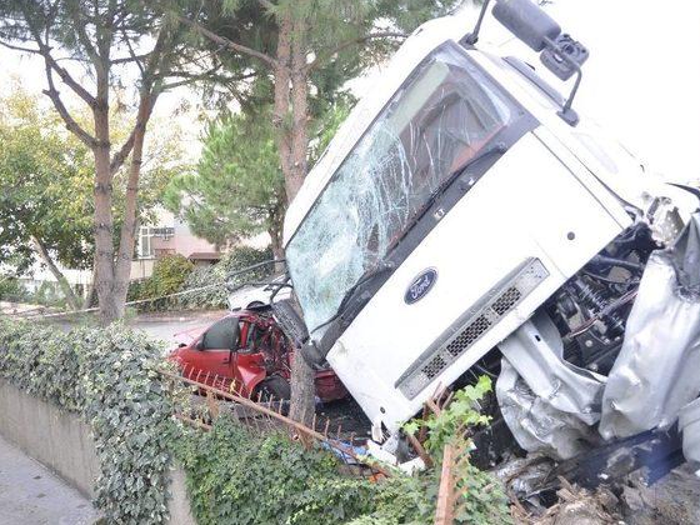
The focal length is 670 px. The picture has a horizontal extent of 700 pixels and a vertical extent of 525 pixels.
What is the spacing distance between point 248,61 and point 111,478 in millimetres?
4718

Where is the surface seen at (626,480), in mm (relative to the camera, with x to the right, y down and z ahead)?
(1408, 1109, 3383)

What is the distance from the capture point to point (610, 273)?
146 inches

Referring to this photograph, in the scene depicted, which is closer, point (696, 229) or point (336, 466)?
point (696, 229)

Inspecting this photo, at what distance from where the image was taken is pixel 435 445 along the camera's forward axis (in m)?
3.08

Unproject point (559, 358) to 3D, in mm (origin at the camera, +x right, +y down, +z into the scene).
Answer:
(1078, 492, 3431)

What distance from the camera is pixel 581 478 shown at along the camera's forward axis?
3505 mm

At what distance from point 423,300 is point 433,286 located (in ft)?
0.32

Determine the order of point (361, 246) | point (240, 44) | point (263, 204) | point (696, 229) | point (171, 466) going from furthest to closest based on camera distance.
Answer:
point (263, 204) → point (240, 44) → point (171, 466) → point (361, 246) → point (696, 229)

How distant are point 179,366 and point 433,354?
2885 millimetres

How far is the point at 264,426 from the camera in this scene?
475 cm

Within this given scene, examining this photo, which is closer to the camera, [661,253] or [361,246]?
[661,253]

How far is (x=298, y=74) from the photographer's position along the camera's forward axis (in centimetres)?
630

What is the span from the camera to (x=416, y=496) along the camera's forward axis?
2958mm

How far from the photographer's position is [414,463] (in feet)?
11.9

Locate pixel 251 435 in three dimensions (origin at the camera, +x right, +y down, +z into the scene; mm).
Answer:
(-699, 1234, 4778)

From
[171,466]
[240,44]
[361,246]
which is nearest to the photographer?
[361,246]

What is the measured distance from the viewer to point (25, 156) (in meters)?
18.0

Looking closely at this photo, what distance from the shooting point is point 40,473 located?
7.63 m

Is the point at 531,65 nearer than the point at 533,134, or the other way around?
the point at 533,134

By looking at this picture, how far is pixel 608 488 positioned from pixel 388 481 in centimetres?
111

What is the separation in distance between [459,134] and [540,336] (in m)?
1.19

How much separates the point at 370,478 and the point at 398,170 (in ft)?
5.84
